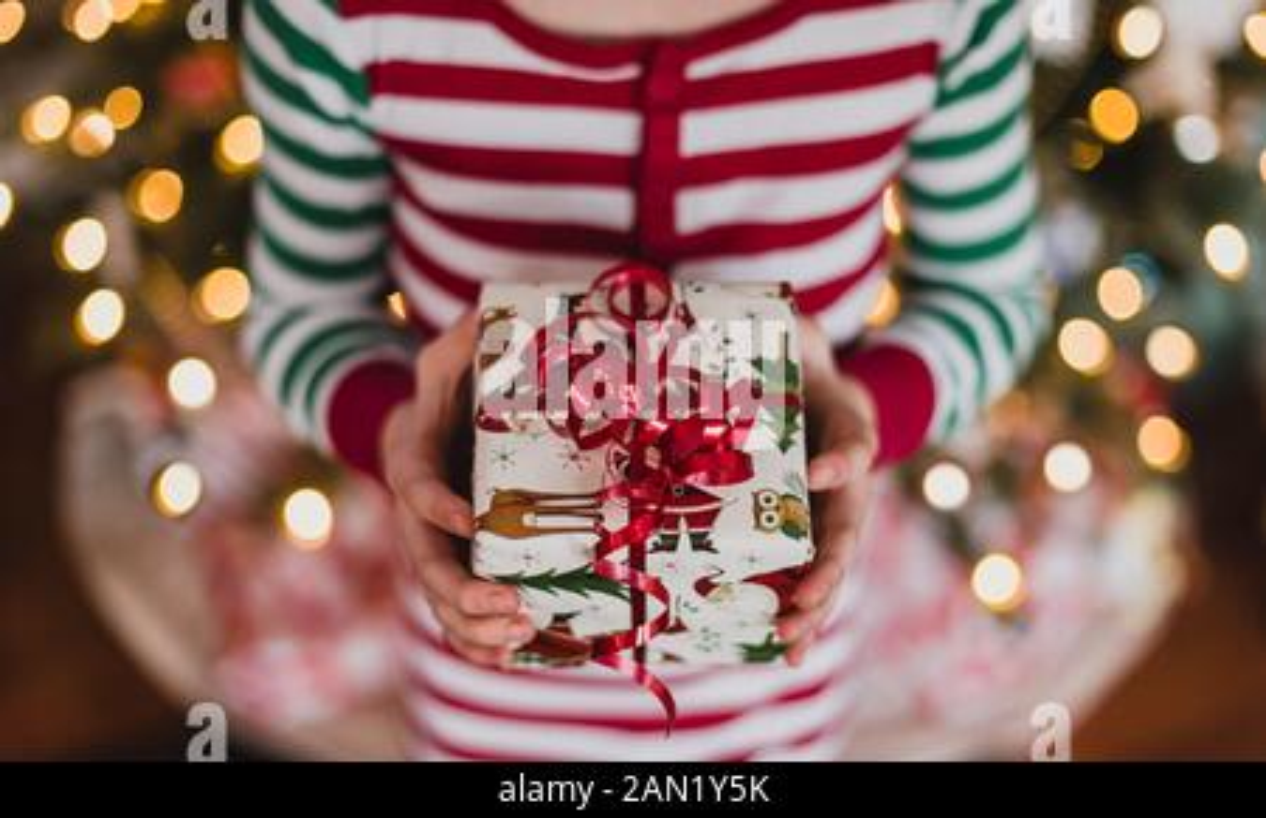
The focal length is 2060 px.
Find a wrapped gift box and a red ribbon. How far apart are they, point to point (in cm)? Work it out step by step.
Wrapped gift box: pixel (642, 465), depth ≈ 80.8 cm
Red ribbon: pixel (634, 451), depth ≈ 81.1 cm
Offset in the image plane ≈ 0.6 cm
Depth offset = 81.1 − 80.8 = 0.3 cm
Distance = √(offset in the image plane² + depth offset²) = √(0.6² + 0.3²) = 0.7 cm
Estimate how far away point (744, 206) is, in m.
0.898
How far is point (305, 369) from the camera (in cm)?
96.8
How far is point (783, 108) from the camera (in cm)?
87.4
